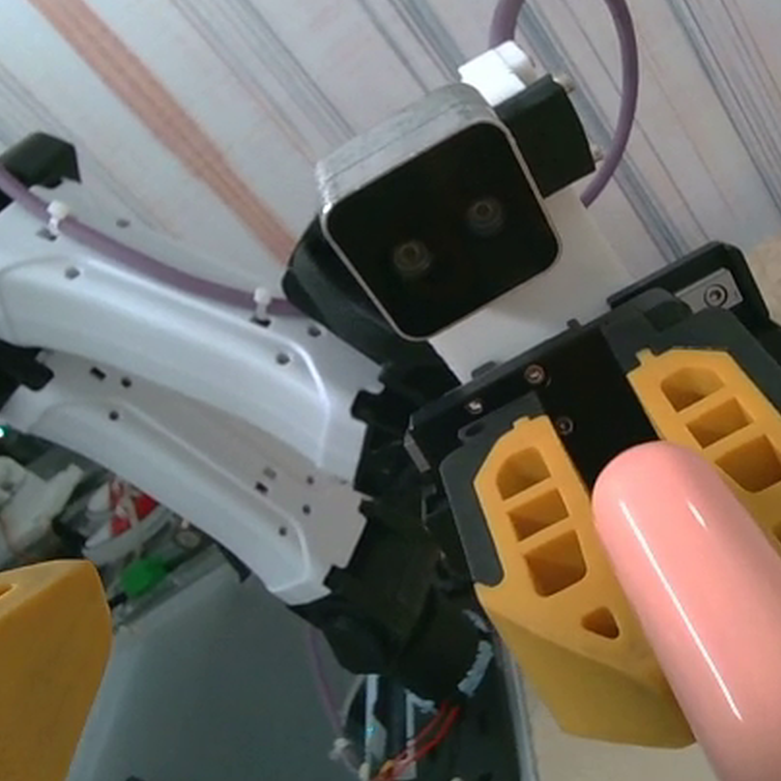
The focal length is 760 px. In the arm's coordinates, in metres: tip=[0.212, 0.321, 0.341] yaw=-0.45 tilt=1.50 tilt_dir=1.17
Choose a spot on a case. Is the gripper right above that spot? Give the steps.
Case: at (739, 619)
Spot straight below the gripper: (661, 772)
Offset right in the image ≈ 0.025 m
Offset up in the image ≈ -0.001 m
Image right, in the arm's axes = (cos(yaw), sin(yaw)) = (cos(-0.45), sin(-0.45)) = (0.900, -0.435)
Image up, in the arm's axes = (-sin(yaw), cos(yaw)) = (0.435, 0.900)
Move = offset right * image right + offset up * image up = 0.025 * (0.900, -0.435) + (-0.001) * (0.435, 0.900) = (0.022, -0.012) m
Target = tip + move = (0.212, 0.321) + (0.022, -0.012) = (0.234, 0.309) m
Length of the move = sqrt(0.022^2 + (-0.012)^2) = 0.025 m
Lined up (within 0.02 m)? 0.025 >= 0.02, so no
